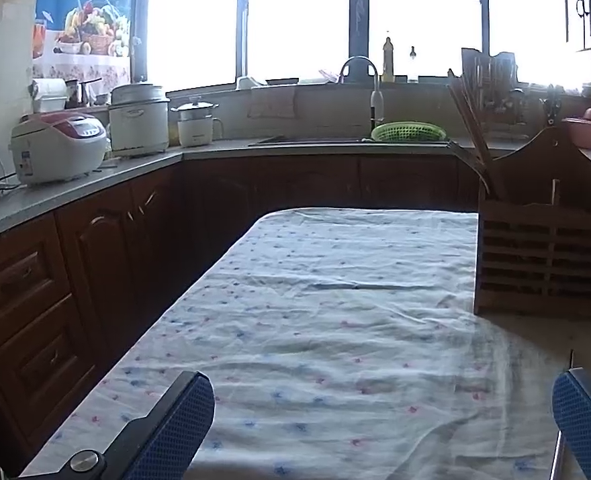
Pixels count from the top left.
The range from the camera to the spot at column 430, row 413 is 27.8 cm.
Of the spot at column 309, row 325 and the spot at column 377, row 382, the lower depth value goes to the spot at column 377, row 382.
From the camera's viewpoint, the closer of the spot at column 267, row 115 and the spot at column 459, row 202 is the spot at column 459, row 202.
